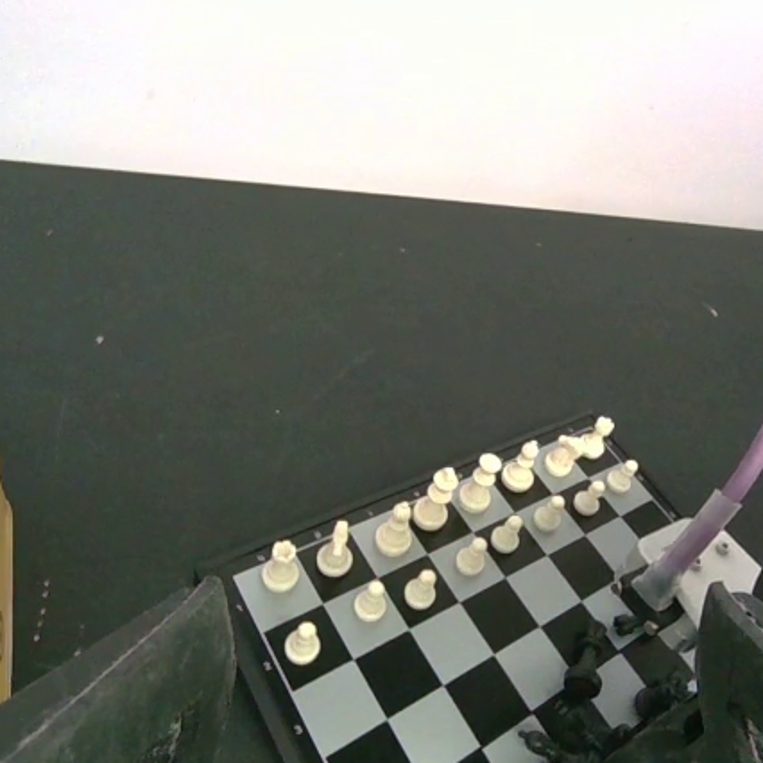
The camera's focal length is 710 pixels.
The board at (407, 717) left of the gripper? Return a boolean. true
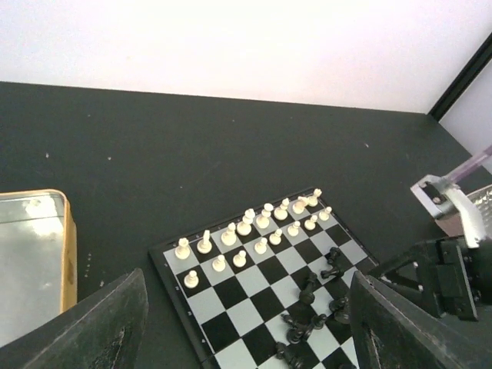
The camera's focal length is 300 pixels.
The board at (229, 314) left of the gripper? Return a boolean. true
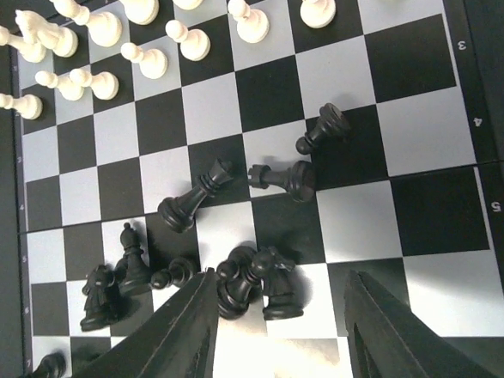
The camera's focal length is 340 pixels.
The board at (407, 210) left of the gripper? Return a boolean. false
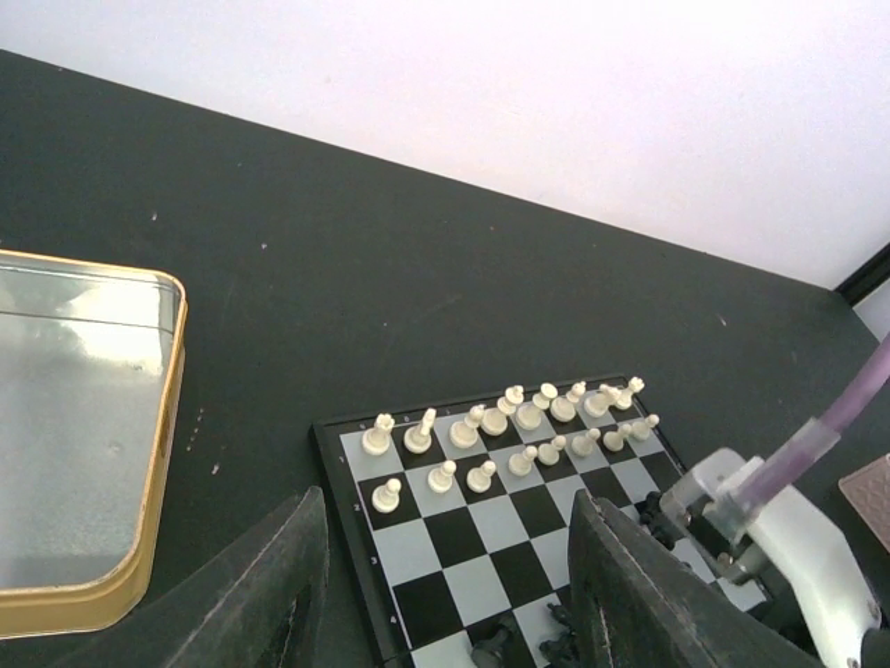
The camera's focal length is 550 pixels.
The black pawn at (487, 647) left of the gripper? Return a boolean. false
